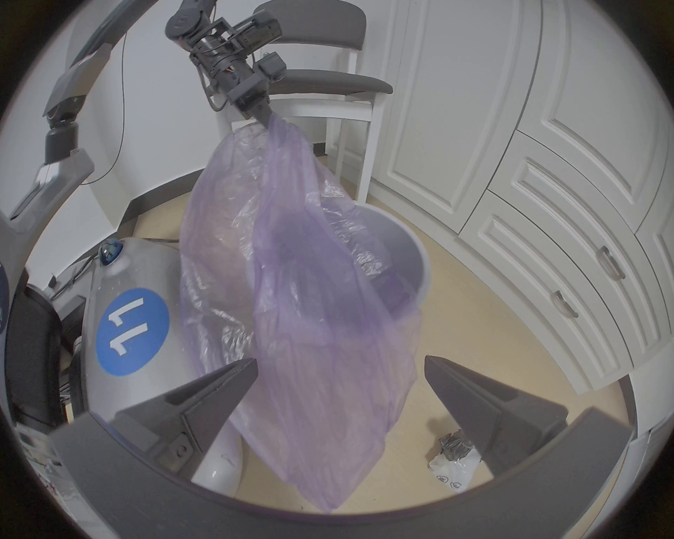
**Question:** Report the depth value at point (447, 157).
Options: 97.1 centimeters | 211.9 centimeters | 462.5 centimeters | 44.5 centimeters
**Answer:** 44.5 centimeters

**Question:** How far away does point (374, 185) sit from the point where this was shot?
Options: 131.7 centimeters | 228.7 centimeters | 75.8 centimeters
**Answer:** 75.8 centimeters

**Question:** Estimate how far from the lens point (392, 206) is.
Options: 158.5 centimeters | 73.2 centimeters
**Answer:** 73.2 centimeters

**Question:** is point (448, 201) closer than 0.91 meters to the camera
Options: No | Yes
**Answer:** Yes

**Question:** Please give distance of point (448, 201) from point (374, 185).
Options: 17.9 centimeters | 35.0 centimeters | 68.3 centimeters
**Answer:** 35.0 centimeters

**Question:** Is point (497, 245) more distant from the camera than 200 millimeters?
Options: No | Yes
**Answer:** Yes

